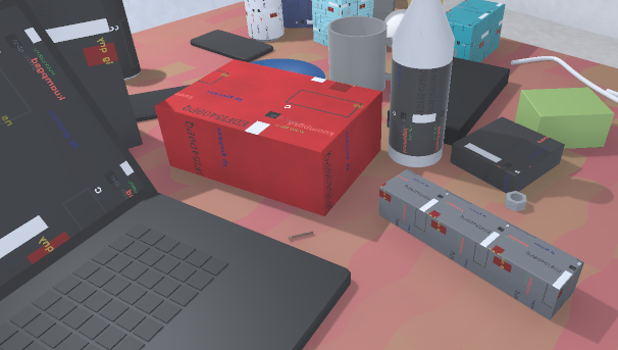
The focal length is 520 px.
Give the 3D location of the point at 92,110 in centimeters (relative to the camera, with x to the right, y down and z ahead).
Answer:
(-21.1, -6.3, 52.7)

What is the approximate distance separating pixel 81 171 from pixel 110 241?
0.072 m

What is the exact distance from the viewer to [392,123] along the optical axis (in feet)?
1.888

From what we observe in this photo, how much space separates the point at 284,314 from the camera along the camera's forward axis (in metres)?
0.411

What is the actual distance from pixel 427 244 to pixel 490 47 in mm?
474

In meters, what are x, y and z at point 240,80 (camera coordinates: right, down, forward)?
(-0.079, -0.110, 0.610)

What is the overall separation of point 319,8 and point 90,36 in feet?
1.332

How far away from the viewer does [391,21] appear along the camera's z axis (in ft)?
2.692

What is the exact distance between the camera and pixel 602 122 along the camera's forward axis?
1.885 feet

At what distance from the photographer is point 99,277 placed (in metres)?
0.457

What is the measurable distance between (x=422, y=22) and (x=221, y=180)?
26.9 centimetres

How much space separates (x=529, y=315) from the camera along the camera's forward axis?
406 mm

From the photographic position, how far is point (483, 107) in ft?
2.182

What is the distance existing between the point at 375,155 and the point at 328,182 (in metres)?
0.117

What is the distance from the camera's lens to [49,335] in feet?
1.347

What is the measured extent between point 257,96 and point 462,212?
0.256m

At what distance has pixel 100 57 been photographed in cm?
58.1

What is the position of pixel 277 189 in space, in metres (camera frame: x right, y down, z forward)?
(-0.031, 0.015, 0.536)
